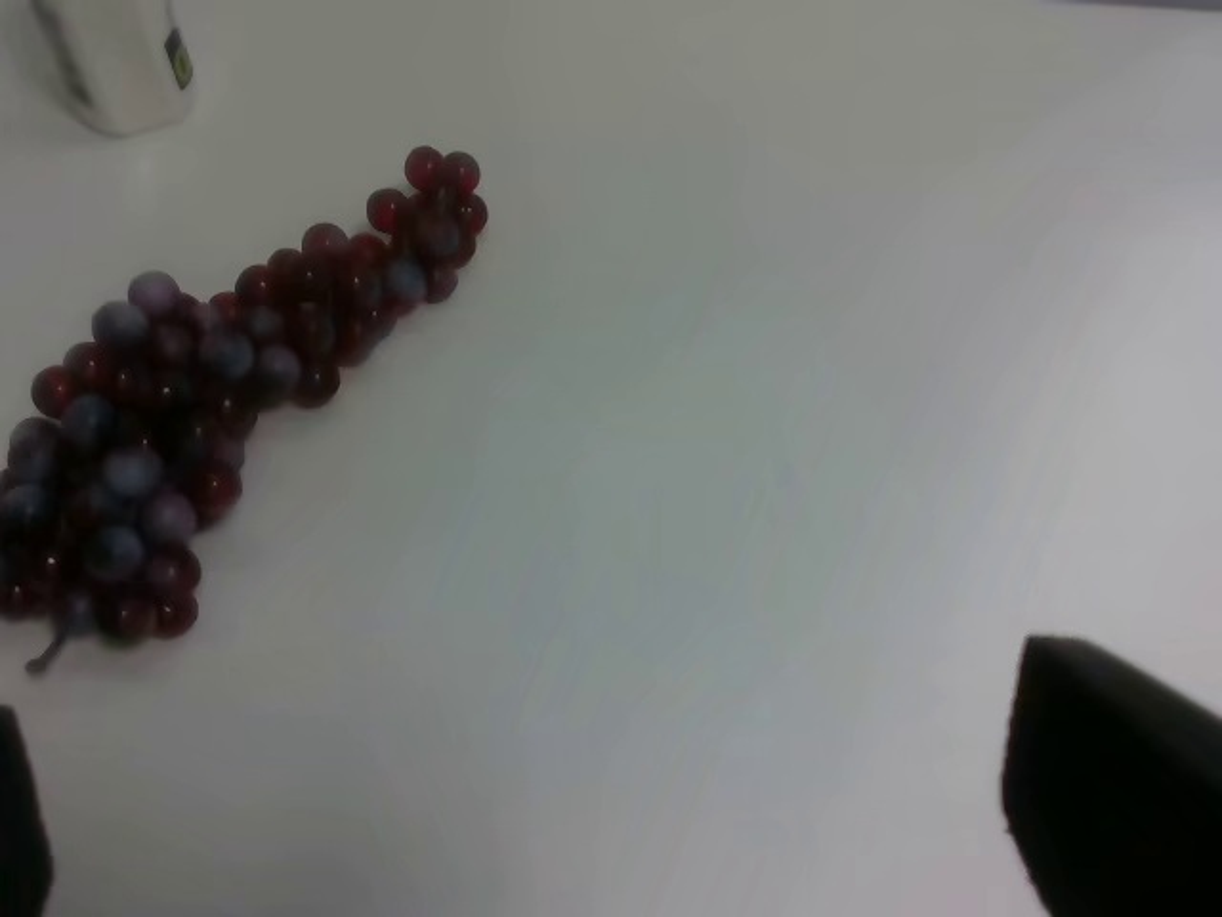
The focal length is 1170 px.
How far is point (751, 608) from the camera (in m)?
0.404
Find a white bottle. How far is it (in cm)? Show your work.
Location: (115, 58)
Edge pixels: (61, 75), (184, 36)
Size in pixels = sqrt((184 - 61)**2 + (75 - 36)**2) = 129 px
True size ~ 5.6 cm
Distance from the camera = focal length * true size / size in pixels = 1170 * 5.6 / 129 = 50.8 cm
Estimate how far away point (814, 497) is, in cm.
43.1
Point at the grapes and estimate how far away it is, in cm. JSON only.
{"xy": [212, 402], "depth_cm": 40.7}
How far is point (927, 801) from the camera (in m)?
0.366
